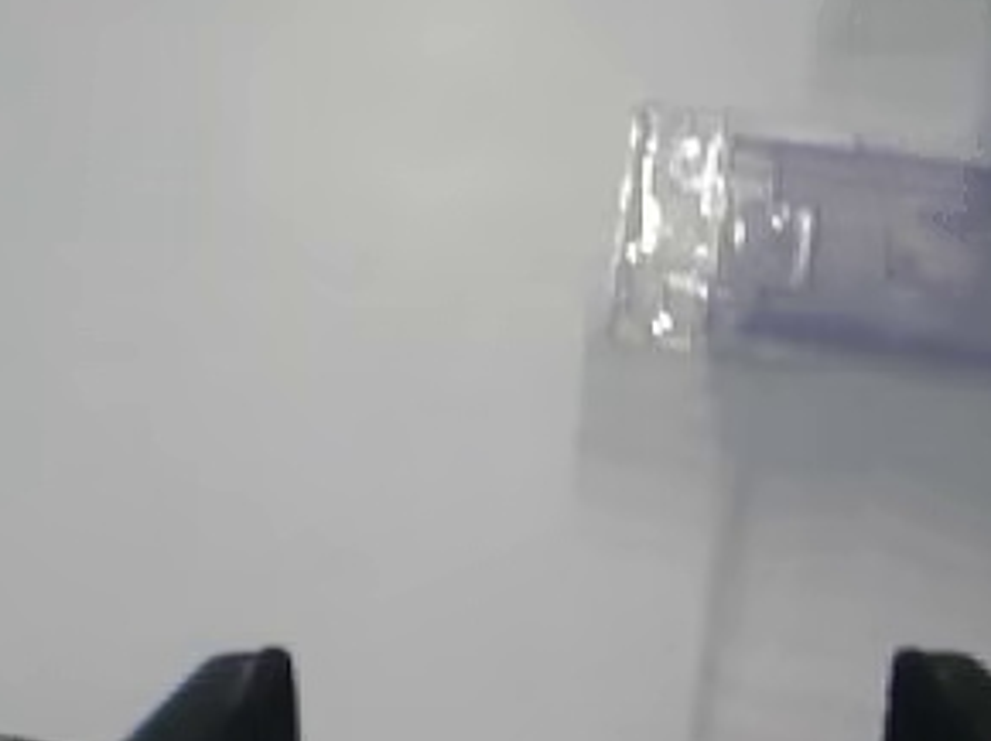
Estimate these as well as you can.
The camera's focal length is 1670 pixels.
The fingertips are 16.2 cm off the table.
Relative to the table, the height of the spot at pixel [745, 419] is 0.0 cm.
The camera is 27.7 cm above the table.
